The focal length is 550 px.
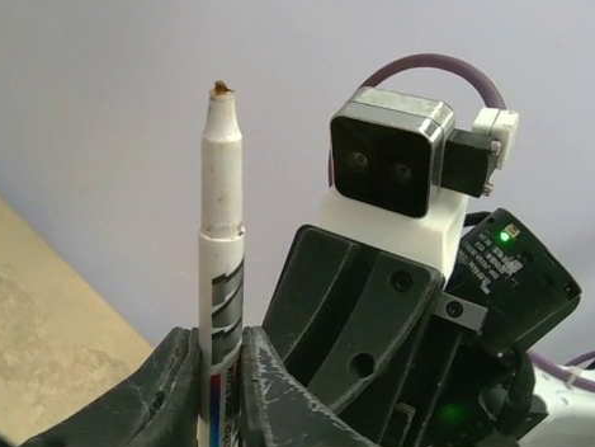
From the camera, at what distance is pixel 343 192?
22.1cm

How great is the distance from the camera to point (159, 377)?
0.098 meters

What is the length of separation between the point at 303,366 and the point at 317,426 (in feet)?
0.357

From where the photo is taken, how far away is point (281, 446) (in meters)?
0.070

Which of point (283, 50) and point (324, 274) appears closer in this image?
point (324, 274)

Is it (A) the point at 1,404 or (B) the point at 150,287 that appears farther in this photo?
(B) the point at 150,287

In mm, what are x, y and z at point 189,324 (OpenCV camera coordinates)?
(-149, 138, 735)

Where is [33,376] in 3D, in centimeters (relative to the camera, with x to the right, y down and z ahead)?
(-26.5, 15.3, 51.9)

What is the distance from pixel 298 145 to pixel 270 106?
5.8cm

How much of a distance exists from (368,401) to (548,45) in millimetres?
570

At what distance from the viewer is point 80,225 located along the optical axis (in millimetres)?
723

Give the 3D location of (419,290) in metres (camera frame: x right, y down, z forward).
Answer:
(0.041, 0.023, 0.189)

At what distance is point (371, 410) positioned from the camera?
0.615 ft

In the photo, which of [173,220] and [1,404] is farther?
[173,220]

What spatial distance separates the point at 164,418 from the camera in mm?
81

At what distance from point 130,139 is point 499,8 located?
0.460 meters

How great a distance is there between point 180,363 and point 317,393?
7.5 cm

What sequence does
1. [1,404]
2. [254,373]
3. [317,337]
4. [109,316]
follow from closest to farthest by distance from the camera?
[254,373] < [317,337] < [1,404] < [109,316]

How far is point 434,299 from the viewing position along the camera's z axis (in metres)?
0.195

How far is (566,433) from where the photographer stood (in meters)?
0.386

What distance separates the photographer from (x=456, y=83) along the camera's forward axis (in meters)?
0.641

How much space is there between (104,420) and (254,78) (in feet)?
2.049

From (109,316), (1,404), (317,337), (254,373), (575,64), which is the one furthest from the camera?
(109,316)
